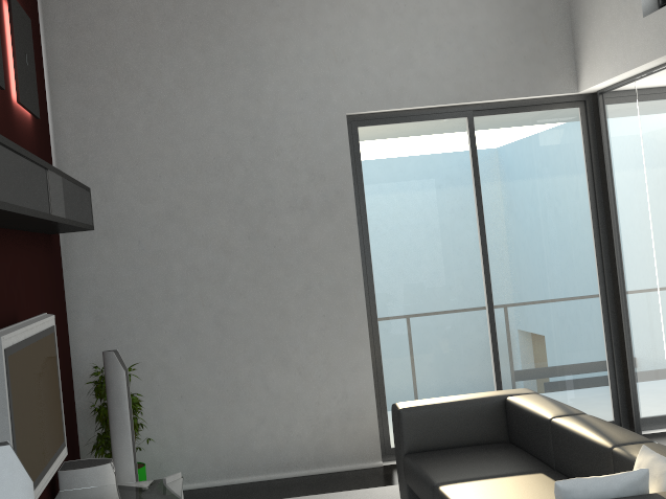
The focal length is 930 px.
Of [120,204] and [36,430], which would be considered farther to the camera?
[120,204]

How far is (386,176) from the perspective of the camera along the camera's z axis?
7275 millimetres

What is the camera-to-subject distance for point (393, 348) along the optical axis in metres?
7.28

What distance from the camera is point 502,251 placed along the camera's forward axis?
24.4ft

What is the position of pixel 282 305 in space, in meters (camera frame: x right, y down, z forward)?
(-0.38, 0.43, 7.05)

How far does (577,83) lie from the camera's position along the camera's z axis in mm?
7387

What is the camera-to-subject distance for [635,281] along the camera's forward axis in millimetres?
7173

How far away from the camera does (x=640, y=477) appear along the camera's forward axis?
3.66 meters

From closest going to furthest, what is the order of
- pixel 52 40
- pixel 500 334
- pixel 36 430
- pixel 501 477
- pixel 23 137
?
1. pixel 36 430
2. pixel 501 477
3. pixel 23 137
4. pixel 52 40
5. pixel 500 334

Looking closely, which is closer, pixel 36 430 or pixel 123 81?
pixel 36 430

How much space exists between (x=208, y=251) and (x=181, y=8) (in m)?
1.86

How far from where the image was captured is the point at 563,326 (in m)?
7.49

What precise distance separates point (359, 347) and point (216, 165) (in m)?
1.76

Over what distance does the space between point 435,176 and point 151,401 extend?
2790mm

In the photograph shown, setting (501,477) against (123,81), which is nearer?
(501,477)

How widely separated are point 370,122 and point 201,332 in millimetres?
2083

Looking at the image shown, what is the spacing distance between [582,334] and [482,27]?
2541 millimetres

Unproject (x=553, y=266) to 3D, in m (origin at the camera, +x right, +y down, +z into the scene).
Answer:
(1.74, 0.13, 7.49)

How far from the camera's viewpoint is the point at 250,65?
7028 mm

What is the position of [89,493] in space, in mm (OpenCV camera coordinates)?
(-1408, 1408, 5320)

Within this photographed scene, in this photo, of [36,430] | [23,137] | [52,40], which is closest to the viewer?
[36,430]

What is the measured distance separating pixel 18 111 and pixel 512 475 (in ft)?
11.8

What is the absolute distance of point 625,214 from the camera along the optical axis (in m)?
7.20
